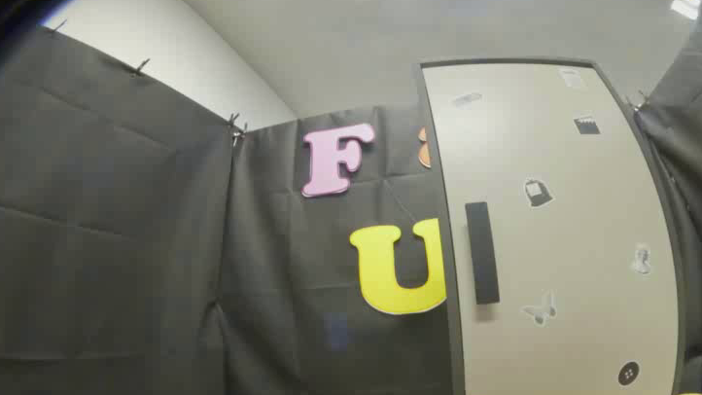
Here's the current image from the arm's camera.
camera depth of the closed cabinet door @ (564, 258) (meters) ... 0.345
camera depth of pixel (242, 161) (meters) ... 1.348
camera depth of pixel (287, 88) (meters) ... 2.822
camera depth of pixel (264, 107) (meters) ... 2.584
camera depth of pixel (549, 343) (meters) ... 0.304
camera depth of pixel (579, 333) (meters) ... 0.295
